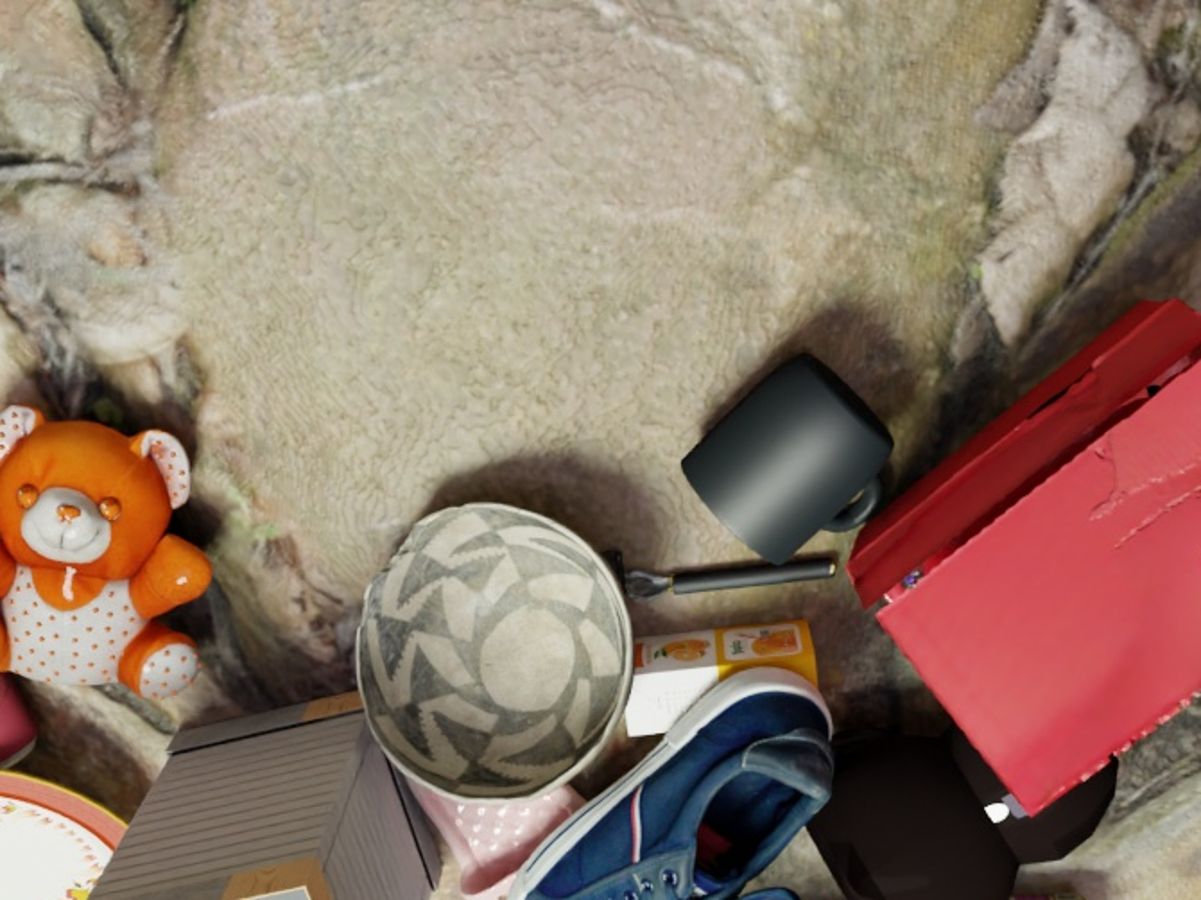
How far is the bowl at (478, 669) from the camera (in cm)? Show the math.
Edge pixels: (493, 503), (493, 800)
True size ≈ 18.0 cm
Size in the image = 800 − 503 = 297 px
Focal length ≈ 1640 px
Distance = focal length × true size / size in the image = 1640 × 18.0 / 297 = 99.4 cm
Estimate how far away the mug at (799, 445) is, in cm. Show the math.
Edge pixels: (861, 399), (730, 532)
True size ≈ 10.8 cm
Size in the image = √((861 − 730)² + (532 − 399)²) = 187 px
Distance = focal length × true size / size in the image = 1640 × 10.8 / 187 = 94.7 cm
